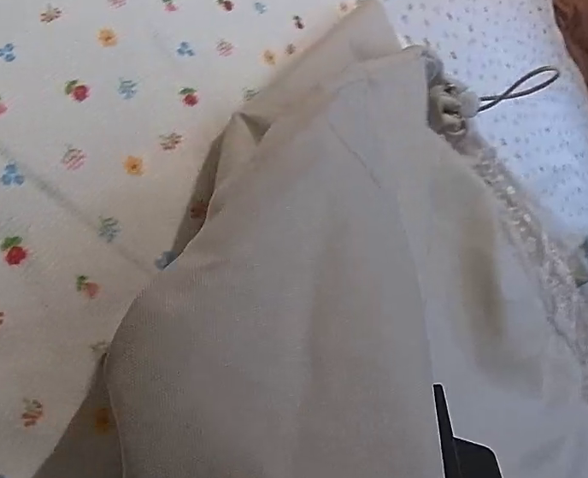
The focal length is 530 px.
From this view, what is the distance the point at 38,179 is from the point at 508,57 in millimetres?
478

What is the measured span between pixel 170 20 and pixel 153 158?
59 mm

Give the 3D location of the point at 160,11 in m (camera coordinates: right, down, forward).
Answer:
(-0.053, -0.085, 0.183)

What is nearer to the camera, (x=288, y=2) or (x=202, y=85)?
(x=202, y=85)

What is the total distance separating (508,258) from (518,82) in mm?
268

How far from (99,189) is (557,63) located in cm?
65.9

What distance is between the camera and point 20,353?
121 mm

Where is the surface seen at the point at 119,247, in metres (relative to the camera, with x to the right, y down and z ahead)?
(-0.052, 0.002, 0.150)

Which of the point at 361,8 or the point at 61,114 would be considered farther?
the point at 361,8

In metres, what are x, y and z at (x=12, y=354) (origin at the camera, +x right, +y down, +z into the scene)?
(-0.073, 0.028, 0.119)

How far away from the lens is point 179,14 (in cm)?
18.9

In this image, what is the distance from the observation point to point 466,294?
10.20 inches

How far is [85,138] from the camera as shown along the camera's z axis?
0.493 feet

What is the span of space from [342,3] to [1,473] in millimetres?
267

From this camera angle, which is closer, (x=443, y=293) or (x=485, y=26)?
(x=443, y=293)

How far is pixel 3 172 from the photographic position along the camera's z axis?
129 millimetres

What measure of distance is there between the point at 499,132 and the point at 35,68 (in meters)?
0.353

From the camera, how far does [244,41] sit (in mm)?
210

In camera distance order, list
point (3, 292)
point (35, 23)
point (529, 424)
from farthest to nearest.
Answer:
point (529, 424) > point (35, 23) > point (3, 292)

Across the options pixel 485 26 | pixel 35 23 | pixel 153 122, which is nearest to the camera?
pixel 35 23

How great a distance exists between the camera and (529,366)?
0.940 ft

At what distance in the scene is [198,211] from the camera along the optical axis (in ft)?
0.572

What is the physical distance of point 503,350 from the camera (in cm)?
26.9
